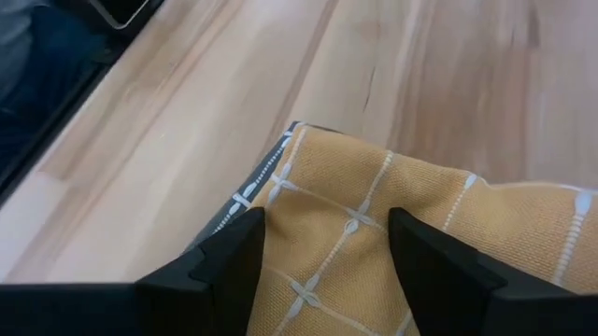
sensor-to-pixel [348, 246] distance: 0.107 m.
shallower of pixel [415, 169] and pixel [451, 319]: Pixel [451, 319].
camera depth of pixel [2, 265]: 0.198 m.
depth reading for pixel [326, 162]: 0.111 m.
viewer distance to pixel [352, 258]: 0.107 m.
pixel [324, 193] z-depth: 0.112 m.
